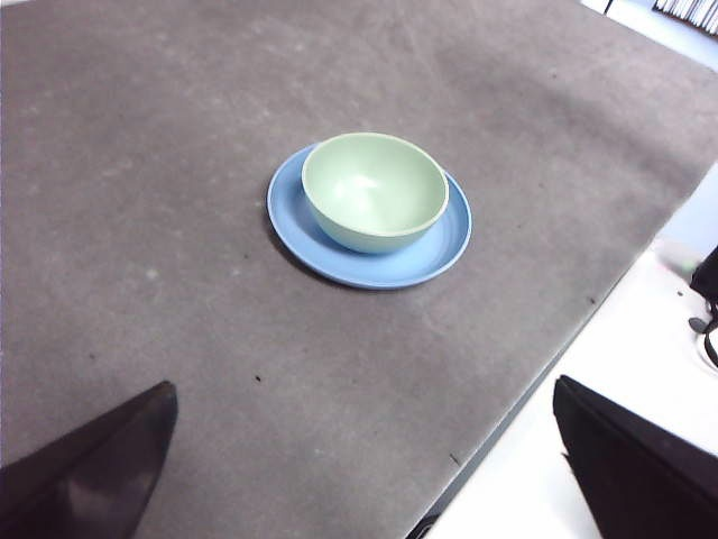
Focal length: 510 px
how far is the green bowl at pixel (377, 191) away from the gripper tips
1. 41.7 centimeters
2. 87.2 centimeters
1

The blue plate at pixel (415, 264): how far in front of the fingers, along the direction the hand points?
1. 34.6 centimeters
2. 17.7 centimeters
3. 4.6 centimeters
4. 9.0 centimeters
1

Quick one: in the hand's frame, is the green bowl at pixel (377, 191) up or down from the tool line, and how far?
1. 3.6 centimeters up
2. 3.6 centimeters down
2

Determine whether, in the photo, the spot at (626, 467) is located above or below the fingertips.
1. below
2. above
1

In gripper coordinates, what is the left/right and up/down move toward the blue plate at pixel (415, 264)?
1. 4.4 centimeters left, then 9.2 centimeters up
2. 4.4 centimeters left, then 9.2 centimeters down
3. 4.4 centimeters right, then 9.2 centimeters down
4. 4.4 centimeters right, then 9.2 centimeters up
3

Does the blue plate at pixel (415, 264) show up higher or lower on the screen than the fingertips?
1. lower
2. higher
2

